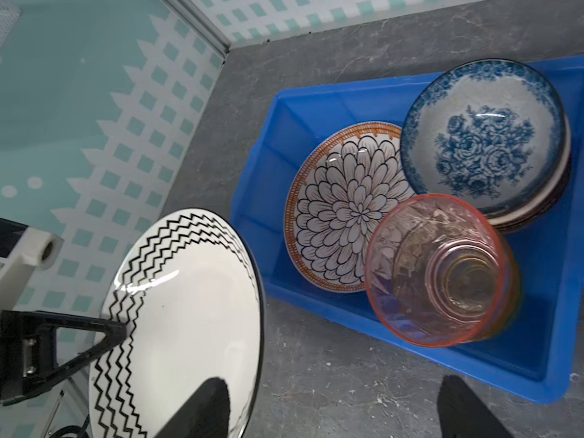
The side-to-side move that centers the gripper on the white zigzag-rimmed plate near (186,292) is 13.3 cm left.
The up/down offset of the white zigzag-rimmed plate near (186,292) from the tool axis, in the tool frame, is 11.1 cm down.
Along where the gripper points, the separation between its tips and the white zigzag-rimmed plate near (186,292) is 18.1 cm.
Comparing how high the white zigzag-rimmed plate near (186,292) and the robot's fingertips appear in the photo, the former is higher.
